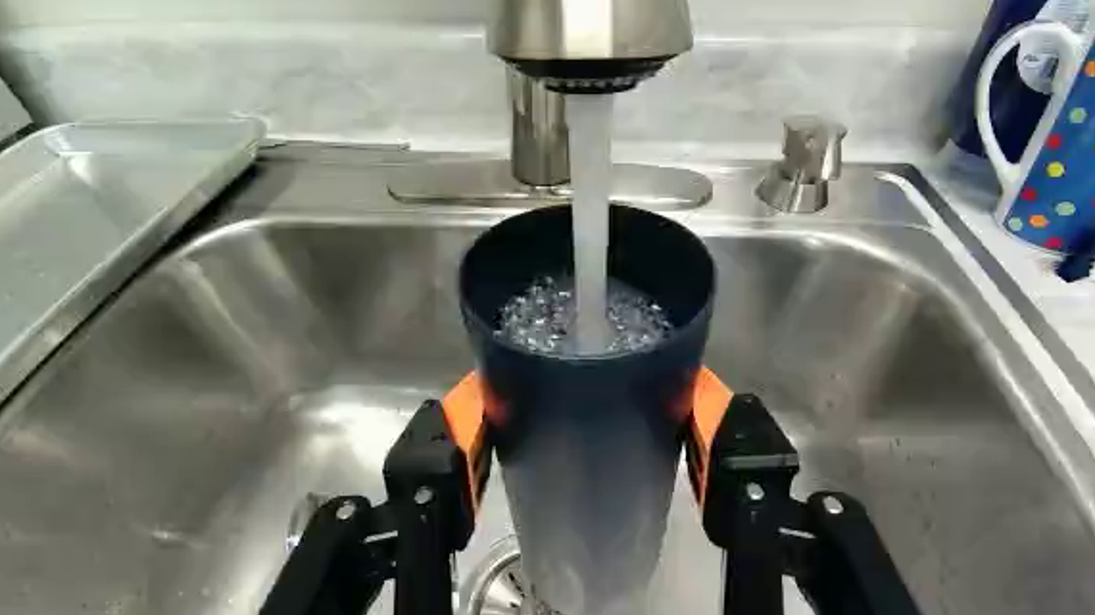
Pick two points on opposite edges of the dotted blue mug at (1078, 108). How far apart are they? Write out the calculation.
Real size ≈ 12.6 cm
Edges: (1078, 35), (1078, 241)
Size in the image = 241 − 35 = 206 px
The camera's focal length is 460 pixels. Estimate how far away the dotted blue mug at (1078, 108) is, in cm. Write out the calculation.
Depth = focal length × real size / size in the image = 460 × 12.6 / 206 = 28.1 cm
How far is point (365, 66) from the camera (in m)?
0.40
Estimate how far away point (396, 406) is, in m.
0.45
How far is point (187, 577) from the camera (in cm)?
33.0
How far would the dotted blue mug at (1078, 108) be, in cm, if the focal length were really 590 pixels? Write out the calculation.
Depth = focal length × real size / size in the image = 590 × 12.6 / 206 = 36.1 cm
